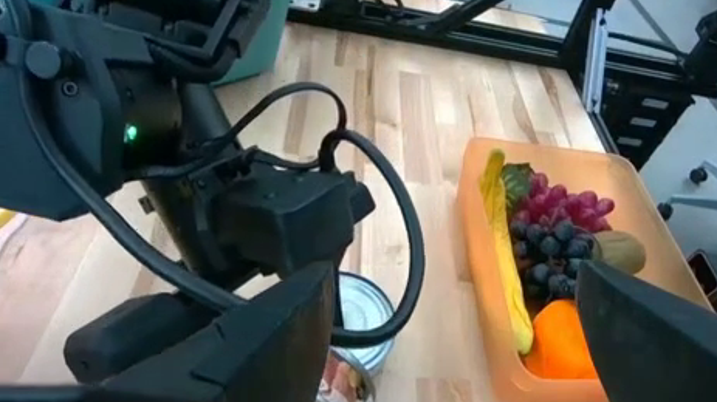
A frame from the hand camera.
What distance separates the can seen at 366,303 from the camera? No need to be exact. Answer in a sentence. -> The range from the camera to the can seen at 366,303 is 38 cm.
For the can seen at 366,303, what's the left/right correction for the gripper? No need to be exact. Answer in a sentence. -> The side-to-side move that centers the gripper on the can seen at 366,303 is 5 cm left.
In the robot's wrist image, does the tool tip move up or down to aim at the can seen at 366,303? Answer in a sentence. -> For pointing at the can seen at 366,303, the required shift in the wrist image is down.
